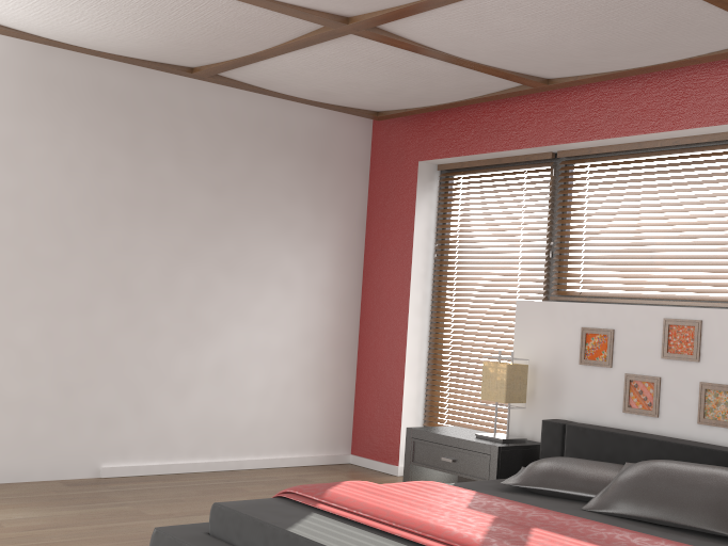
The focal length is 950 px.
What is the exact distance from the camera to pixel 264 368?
618cm

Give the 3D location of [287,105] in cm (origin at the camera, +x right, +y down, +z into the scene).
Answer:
(-51, -111, 628)

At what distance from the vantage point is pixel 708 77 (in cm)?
482

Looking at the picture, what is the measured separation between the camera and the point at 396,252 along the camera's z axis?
21.2ft

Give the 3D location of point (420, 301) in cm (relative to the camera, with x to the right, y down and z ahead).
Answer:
(37, 19, 640)

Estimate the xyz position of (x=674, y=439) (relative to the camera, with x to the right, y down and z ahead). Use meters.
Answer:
(1.45, 0.78, 4.51)

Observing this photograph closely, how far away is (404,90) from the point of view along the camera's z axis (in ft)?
17.5

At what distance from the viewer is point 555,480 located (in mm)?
4222

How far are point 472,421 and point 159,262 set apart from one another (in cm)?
221

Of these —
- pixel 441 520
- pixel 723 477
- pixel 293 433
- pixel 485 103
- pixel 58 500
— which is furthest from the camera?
pixel 293 433

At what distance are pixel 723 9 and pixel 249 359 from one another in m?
3.52

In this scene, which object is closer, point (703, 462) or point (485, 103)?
point (703, 462)

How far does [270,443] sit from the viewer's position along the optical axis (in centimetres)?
622

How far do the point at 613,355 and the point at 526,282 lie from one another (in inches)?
37.3

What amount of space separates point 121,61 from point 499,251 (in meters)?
2.56

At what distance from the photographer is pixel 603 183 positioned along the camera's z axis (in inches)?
214

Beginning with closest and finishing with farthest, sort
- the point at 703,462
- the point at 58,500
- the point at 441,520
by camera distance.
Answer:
the point at 441,520 → the point at 703,462 → the point at 58,500

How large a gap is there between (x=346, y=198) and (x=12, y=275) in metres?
2.42

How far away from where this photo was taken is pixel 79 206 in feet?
17.5

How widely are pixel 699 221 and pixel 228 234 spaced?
2775 millimetres

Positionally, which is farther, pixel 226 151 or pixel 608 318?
pixel 226 151

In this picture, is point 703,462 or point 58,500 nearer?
point 703,462

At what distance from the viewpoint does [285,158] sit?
6.28 metres
